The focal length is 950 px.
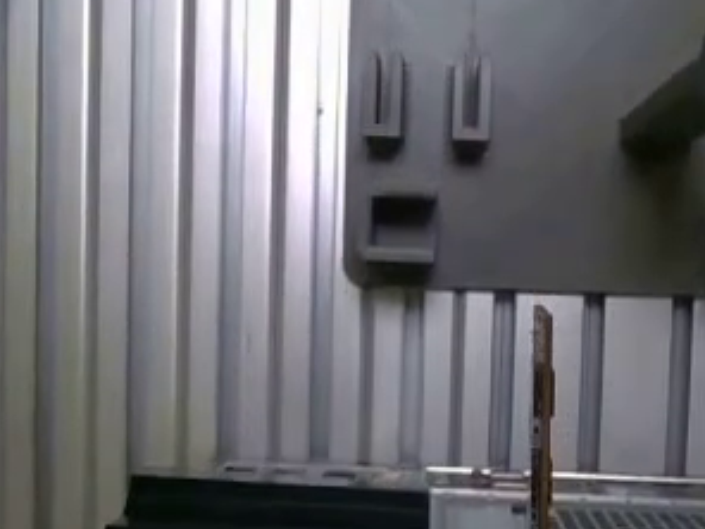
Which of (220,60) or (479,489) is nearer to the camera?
(479,489)

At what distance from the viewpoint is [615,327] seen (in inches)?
15.82

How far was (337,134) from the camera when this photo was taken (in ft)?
1.358

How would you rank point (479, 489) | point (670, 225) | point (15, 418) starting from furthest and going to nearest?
point (15, 418)
point (670, 225)
point (479, 489)

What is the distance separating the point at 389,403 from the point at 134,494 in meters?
0.154

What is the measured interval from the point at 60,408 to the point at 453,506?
18.4cm

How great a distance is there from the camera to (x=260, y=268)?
414 millimetres

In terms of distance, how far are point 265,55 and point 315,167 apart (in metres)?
0.052

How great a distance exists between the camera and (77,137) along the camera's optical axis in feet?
1.386

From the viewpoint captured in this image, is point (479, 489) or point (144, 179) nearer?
point (479, 489)

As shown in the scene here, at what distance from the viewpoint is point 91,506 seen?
41.8 cm

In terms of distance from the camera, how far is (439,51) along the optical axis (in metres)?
0.405

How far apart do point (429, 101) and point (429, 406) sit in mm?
130

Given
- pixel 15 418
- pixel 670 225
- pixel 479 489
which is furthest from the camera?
pixel 15 418

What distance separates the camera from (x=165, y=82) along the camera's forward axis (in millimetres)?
420

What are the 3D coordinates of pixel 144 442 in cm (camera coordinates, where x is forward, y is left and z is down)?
(41.7, 9.0, 7.8)

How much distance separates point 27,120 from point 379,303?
0.554 ft

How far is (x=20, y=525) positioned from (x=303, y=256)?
0.561 feet

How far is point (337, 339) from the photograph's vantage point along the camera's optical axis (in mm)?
411

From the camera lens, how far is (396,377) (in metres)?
0.408

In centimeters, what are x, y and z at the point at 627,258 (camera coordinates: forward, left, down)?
(39.8, -11.9, -0.3)

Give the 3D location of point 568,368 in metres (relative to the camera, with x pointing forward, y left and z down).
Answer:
(0.400, -0.094, 0.045)

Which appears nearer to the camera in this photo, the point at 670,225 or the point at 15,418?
the point at 670,225
